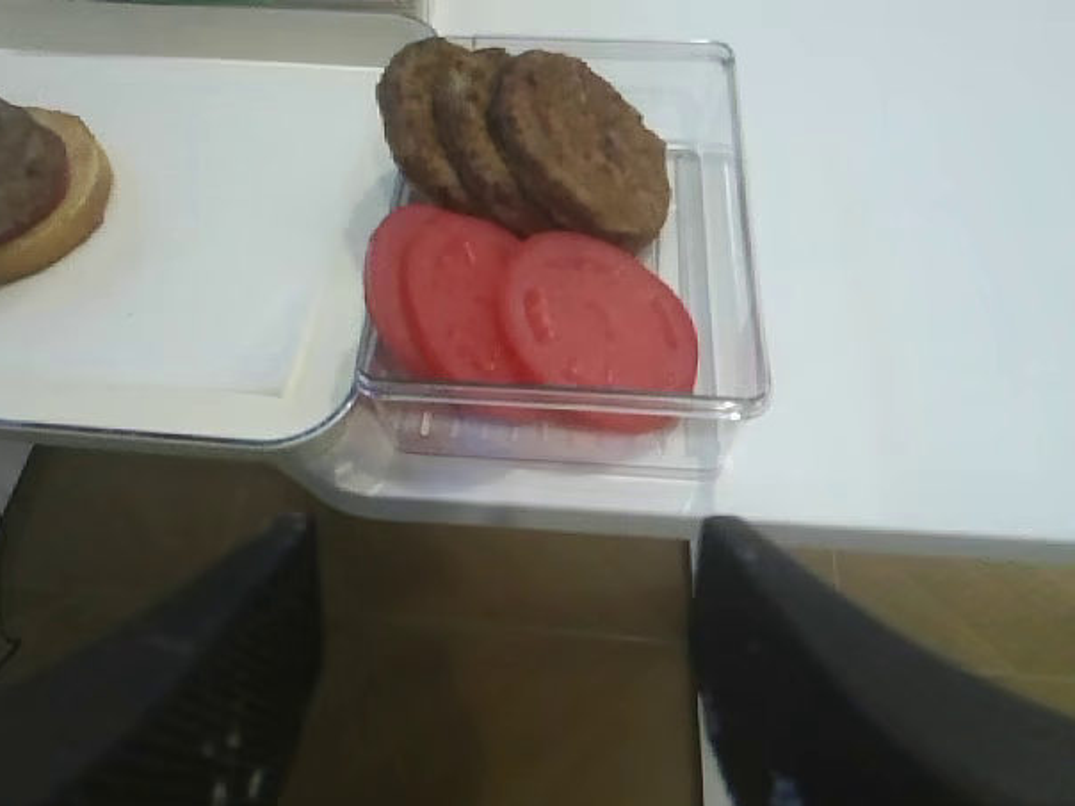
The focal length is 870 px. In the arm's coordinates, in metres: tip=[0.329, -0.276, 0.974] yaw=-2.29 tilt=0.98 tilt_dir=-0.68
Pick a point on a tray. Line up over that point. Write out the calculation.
Tray: pixel (680, 84)
Where the gripper would land: (534, 796)
Error right in the picture: about 0.078 m
Error up in the picture: about 0.330 m
Picture right, in the arm's axes = (cos(yaw), sin(yaw)) = (cos(-2.29), sin(-2.29)) = (-0.659, -0.752)
Picture up, in the arm's axes = (-sin(yaw), cos(yaw)) = (0.752, -0.659)
Move = error right * picture right + error up * picture up = 0.078 * (-0.659, -0.752) + 0.330 * (0.752, -0.659) = (0.197, -0.276) m
Target = tip + move = (0.329, -0.276) + (0.197, -0.276) = (0.526, -0.552) m
Length of the move = sqrt(0.197^2 + (-0.276)^2) = 0.339 m
Lined up to begin with (within 0.02 m)? 0.339 >= 0.02, so no
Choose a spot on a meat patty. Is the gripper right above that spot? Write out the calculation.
Meat patty: pixel (0, 164)
Where the gripper would land: (534, 796)
Error right in the picture: about -0.212 m
Error up in the picture: about 0.230 m
Picture right, in the arm's axes = (cos(yaw), sin(yaw)) = (cos(-2.29), sin(-2.29)) = (-0.659, -0.752)
Picture up, in the arm's axes = (-sin(yaw), cos(yaw)) = (0.752, -0.659)
Move = error right * picture right + error up * picture up = -0.212 * (-0.659, -0.752) + 0.230 * (0.752, -0.659) = (0.313, 0.008) m
Target = tip + move = (0.329, -0.276) + (0.313, 0.008) = (0.642, -0.268) m
Length of the move = sqrt(0.313^2 + 0.008^2) = 0.313 m
Lined up (within 0.02 m)? 0.313 >= 0.02, so no
